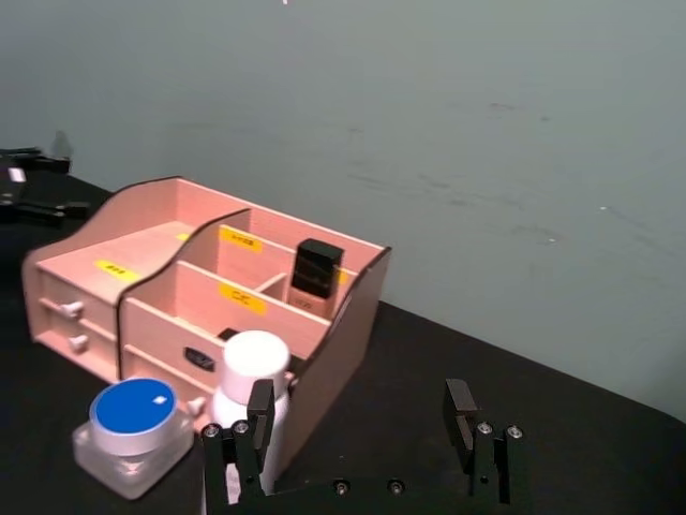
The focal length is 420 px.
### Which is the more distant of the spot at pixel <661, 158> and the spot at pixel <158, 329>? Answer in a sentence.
Of the spot at pixel <661, 158> and the spot at pixel <158, 329>, the more remote from the camera is the spot at pixel <661, 158>.

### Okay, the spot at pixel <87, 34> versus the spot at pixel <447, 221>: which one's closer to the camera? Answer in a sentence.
Out of the spot at pixel <87, 34> and the spot at pixel <447, 221>, closest to the camera is the spot at pixel <447, 221>.

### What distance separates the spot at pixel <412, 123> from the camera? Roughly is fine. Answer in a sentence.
From where the picture was taken, the spot at pixel <412, 123> is about 532 mm away.

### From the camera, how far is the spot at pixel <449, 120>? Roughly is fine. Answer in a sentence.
The camera sees the spot at pixel <449, 120> at a depth of 511 mm.

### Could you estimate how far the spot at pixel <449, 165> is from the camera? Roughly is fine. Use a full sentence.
The distance between the camera and the spot at pixel <449, 165> comes out to 527 mm.

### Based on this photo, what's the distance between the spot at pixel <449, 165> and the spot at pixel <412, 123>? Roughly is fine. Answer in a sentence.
A straight line from the spot at pixel <449, 165> to the spot at pixel <412, 123> would be 71 mm long.

